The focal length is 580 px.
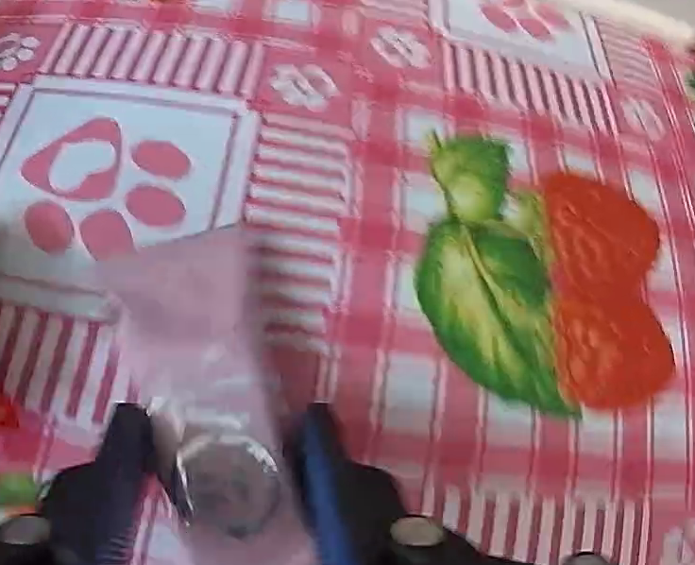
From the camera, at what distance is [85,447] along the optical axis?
117mm

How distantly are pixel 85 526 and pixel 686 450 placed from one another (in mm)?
155

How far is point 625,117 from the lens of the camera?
19.3cm

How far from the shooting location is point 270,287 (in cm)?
14.0

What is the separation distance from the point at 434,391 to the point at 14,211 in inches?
4.61

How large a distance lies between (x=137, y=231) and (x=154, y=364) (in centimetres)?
4.1

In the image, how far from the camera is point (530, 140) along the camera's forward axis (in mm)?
177

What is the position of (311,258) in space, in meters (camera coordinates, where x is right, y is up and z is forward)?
(-0.009, 0.006, 0.146)

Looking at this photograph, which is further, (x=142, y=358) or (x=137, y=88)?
(x=137, y=88)

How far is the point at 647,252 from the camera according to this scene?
6.64 inches

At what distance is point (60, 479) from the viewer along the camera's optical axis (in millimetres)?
83

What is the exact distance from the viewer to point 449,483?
130mm

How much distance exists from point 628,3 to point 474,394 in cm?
18.7

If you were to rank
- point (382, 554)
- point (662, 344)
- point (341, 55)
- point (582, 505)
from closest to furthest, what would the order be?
point (382, 554)
point (582, 505)
point (662, 344)
point (341, 55)

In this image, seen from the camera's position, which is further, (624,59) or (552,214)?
(624,59)

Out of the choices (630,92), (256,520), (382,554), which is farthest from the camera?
(630,92)

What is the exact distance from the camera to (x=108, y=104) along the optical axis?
153 millimetres

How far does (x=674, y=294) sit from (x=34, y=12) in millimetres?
231

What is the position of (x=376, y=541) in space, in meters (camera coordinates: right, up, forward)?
(0.006, -0.038, 0.081)

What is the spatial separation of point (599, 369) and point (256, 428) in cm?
9.6

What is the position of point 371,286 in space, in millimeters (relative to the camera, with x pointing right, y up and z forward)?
(6, -1, 146)

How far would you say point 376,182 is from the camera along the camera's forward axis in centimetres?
15.8

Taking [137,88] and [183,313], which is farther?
[137,88]
